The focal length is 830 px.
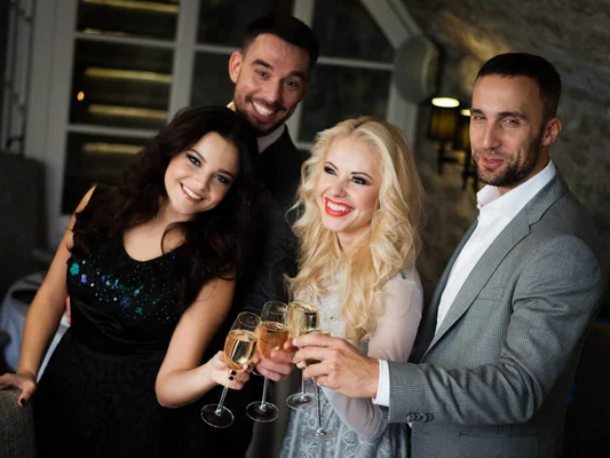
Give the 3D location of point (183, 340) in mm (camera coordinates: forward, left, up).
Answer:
(2458, 361, -332)

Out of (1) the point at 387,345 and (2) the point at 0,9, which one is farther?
(2) the point at 0,9

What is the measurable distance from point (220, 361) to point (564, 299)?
92cm

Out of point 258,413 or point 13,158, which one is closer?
point 258,413

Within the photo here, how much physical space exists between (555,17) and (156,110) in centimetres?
292

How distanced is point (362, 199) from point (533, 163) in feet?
1.64

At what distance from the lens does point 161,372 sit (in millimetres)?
2468

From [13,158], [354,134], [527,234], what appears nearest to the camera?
[527,234]

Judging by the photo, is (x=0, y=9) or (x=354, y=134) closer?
(x=354, y=134)

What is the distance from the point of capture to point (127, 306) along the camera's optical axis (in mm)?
2532

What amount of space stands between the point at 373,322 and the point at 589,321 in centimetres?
59

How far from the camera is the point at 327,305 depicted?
2466 mm

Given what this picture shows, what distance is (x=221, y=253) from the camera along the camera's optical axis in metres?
2.56

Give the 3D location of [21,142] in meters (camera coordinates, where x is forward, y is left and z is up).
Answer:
(5.44, 1.86, 0.57)

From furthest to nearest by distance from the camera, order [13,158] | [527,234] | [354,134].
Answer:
[13,158], [354,134], [527,234]

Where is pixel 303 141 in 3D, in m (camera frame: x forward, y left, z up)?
(5.70, 0.01, 0.61)

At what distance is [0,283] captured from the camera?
501 cm

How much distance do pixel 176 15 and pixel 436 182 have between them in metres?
2.00

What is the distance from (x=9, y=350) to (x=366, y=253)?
2315mm

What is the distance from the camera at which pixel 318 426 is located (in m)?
2.30

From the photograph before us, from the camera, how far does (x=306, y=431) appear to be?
2.45 meters

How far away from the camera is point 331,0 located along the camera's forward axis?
5467mm

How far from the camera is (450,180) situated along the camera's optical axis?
507 centimetres
